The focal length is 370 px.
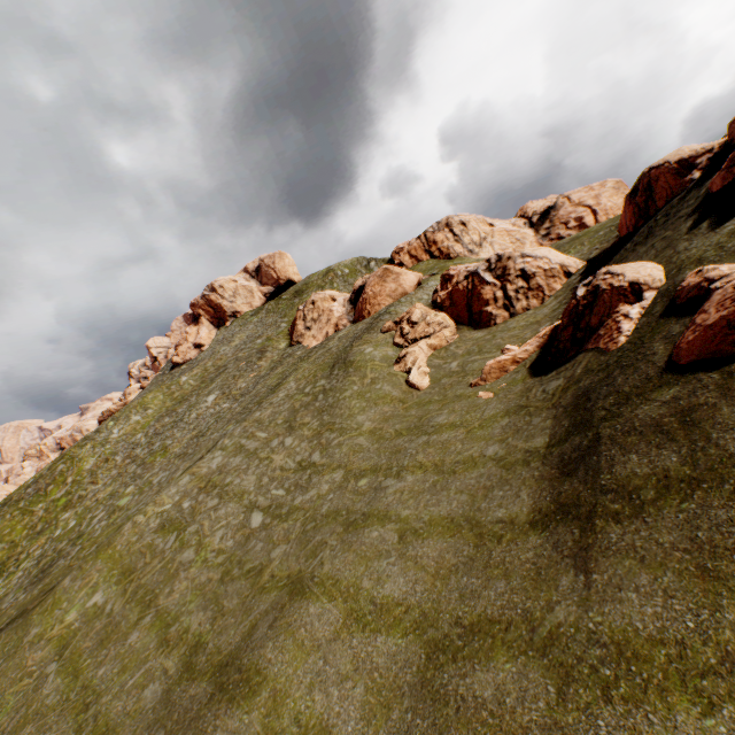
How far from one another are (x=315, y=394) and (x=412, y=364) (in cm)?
842

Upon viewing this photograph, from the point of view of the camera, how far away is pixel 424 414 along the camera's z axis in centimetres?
2133

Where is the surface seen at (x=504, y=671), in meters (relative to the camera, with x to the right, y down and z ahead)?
(2.64, 5.85, 7.08)

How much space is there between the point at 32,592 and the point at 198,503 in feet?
50.0

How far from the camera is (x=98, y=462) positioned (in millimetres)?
46250

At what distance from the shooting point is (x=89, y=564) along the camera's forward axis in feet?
73.1

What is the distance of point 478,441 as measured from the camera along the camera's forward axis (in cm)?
1559

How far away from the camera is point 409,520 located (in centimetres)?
1320

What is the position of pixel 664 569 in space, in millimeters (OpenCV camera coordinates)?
(5399, 3666, 6684)

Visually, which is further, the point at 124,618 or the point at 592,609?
the point at 124,618

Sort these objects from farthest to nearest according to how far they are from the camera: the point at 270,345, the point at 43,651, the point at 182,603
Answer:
the point at 270,345 → the point at 43,651 → the point at 182,603

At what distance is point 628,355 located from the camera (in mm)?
12234

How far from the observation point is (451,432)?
58.0 ft

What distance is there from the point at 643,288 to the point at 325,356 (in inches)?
1104

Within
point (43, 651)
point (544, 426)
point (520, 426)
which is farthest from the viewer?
point (43, 651)

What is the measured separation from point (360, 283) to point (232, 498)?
34.0m

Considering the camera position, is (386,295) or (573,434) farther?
(386,295)

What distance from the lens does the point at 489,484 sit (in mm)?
12586

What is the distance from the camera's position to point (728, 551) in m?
6.21

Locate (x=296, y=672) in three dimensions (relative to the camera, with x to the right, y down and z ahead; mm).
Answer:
(-1860, 8031, 9680)

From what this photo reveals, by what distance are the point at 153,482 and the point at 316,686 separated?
32.0 meters

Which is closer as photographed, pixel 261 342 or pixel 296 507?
pixel 296 507

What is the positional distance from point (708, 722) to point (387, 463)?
13.6 metres
